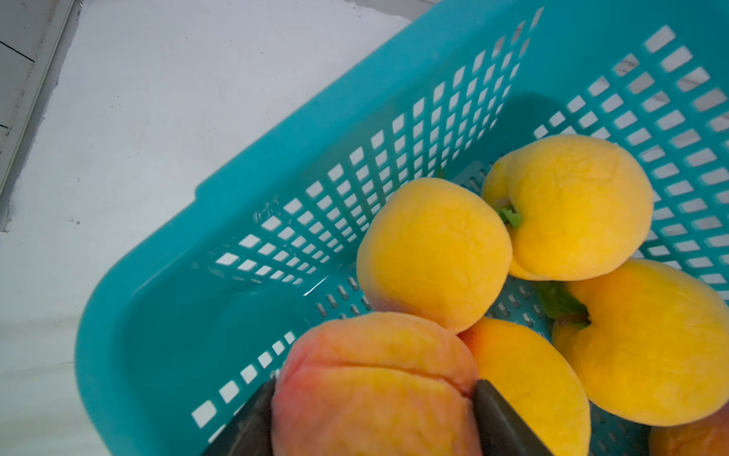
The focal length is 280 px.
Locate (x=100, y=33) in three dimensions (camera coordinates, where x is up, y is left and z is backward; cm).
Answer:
(13.3, 19.3, -21.4)

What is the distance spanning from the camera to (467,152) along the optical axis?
18.7 cm

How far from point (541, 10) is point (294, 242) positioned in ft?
0.46

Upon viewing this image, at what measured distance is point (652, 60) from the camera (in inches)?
4.77

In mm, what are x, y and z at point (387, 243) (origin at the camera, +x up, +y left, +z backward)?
(-7, -11, -125)

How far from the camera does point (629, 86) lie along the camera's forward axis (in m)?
0.14

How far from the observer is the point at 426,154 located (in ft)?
0.50

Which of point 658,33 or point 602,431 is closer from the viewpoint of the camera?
point 658,33

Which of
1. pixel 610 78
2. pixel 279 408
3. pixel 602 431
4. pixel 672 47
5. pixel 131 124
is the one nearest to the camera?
pixel 279 408

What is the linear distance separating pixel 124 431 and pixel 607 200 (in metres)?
0.20

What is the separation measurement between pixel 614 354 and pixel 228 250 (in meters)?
0.18

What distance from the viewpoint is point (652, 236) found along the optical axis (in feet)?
0.52

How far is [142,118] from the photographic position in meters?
0.21

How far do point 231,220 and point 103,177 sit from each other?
0.586 feet

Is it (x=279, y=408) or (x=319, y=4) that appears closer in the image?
(x=279, y=408)

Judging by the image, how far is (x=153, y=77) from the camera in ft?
0.69

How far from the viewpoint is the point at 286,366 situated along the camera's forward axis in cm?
8.2

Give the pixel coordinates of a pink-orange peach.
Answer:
(373, 415)
